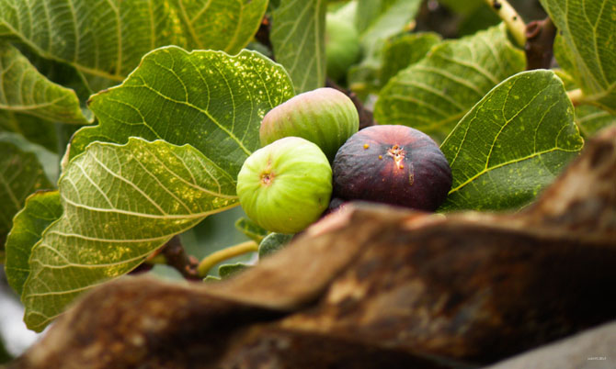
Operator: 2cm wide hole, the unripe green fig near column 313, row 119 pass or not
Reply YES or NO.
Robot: NO
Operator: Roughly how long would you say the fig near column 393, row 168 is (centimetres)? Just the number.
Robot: 4.9
